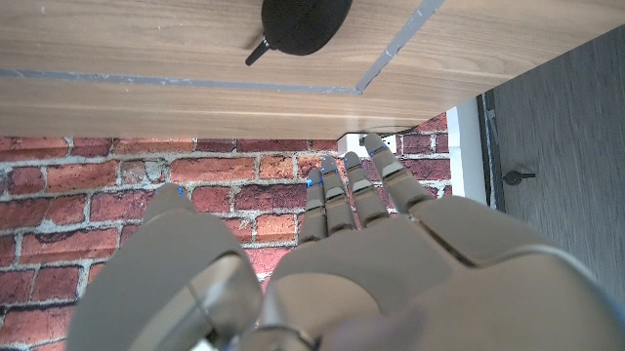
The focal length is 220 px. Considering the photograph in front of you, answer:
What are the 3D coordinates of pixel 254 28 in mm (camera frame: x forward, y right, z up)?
(206, -51, 133)

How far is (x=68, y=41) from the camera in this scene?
0.212 metres

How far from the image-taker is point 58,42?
0.697 ft

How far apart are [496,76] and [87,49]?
506mm

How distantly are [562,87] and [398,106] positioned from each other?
1.488m

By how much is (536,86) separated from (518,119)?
188 millimetres

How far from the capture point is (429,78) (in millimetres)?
310

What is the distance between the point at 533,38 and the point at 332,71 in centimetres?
22.1

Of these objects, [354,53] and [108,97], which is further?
[108,97]

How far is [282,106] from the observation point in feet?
1.258

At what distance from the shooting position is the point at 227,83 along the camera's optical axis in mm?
297

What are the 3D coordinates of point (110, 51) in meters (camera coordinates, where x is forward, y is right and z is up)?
(0.227, -0.205, 0.125)

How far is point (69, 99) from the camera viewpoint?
0.324 metres

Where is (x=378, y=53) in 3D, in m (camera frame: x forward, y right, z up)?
(0.250, 0.081, 0.135)

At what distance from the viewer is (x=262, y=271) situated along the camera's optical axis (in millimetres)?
491

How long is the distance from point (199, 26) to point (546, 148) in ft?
5.969

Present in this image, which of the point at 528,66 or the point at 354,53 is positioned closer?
the point at 354,53

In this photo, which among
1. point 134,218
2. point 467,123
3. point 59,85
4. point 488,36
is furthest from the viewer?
point 467,123

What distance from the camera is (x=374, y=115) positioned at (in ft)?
1.453

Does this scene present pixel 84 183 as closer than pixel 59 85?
No

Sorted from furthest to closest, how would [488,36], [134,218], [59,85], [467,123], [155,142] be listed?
[467,123] > [155,142] > [134,218] > [59,85] > [488,36]

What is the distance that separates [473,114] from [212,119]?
197.6 centimetres

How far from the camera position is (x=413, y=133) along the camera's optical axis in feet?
2.128
